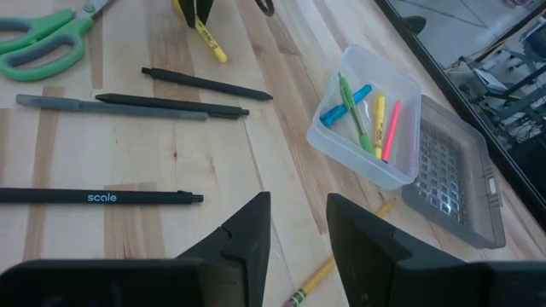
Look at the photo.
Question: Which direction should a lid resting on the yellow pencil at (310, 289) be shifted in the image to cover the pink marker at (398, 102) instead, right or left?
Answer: right

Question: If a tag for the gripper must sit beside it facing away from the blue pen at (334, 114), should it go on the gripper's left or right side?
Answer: left

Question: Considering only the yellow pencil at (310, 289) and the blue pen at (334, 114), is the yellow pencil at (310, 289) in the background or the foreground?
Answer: the foreground

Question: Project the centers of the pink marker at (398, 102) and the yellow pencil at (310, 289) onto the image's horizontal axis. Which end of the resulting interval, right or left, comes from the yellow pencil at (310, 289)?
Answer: left

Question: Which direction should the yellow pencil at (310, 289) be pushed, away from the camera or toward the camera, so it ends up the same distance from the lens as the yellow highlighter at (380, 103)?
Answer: away from the camera

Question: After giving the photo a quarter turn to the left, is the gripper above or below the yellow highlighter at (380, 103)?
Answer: below

